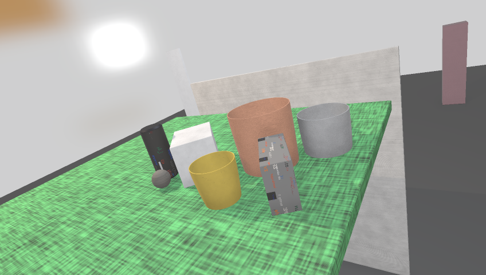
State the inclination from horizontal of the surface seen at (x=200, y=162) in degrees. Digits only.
88

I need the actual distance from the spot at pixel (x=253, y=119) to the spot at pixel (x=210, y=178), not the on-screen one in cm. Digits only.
13.6

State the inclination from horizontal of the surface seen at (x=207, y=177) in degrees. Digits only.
88

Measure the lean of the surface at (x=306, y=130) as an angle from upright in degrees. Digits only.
1

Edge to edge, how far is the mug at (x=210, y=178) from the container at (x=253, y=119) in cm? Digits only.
2.2

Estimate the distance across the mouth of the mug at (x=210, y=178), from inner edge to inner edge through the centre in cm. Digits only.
8.4

